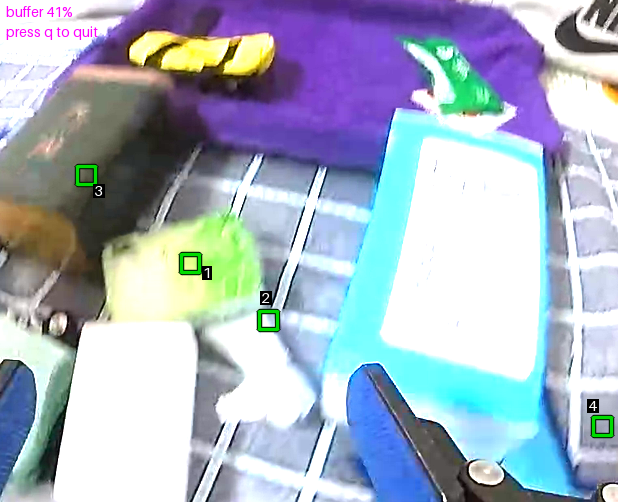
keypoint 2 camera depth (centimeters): 25.2
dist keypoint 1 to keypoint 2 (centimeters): 4.9
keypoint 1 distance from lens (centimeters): 23.9
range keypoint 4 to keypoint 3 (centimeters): 29.6
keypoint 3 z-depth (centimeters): 22.7
